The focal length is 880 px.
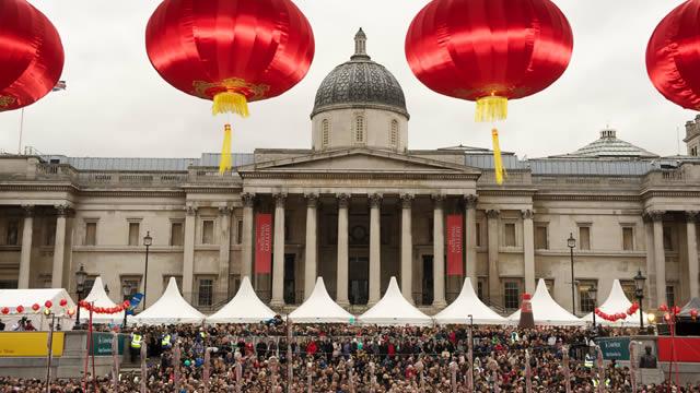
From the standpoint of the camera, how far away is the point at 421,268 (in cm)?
6184

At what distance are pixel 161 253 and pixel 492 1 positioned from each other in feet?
180

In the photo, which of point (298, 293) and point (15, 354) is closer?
point (15, 354)

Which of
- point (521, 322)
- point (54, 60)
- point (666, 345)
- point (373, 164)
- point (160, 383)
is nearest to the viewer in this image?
point (54, 60)

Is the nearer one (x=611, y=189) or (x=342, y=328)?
(x=342, y=328)

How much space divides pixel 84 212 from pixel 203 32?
2178 inches

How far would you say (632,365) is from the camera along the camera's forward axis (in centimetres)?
1628

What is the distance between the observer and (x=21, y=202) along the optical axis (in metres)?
61.3

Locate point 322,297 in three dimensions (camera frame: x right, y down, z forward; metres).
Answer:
(-1.39, 5.04, 43.75)

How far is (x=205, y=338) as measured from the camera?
118 feet

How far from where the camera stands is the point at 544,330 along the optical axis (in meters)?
42.5

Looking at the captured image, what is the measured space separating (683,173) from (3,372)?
1895 inches

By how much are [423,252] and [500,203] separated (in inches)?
258

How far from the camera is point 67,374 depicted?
3169 cm

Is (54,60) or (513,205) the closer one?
(54,60)

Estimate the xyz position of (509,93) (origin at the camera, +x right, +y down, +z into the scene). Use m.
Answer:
(2.40, -1.56, 13.23)

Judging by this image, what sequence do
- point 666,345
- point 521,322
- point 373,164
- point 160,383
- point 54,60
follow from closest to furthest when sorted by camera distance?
point 54,60 < point 160,383 < point 666,345 < point 521,322 < point 373,164

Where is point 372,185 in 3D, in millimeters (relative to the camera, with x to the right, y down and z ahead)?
(1493, -765, 58531)

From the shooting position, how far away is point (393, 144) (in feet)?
209

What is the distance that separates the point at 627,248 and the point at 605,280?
2984 mm

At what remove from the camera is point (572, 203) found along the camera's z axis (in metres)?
64.7

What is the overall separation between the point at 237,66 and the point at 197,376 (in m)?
18.6

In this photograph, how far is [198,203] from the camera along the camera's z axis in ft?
206
